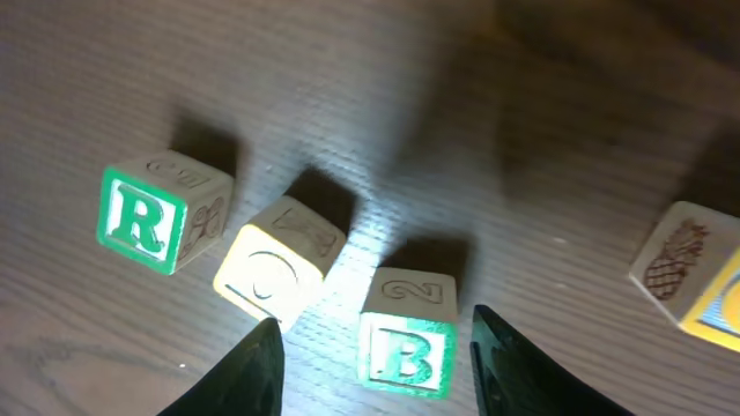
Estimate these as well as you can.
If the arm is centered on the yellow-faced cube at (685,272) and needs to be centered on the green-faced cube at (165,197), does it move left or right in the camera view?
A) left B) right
A)

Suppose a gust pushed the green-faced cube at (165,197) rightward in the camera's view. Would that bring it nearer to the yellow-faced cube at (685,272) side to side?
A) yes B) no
A)

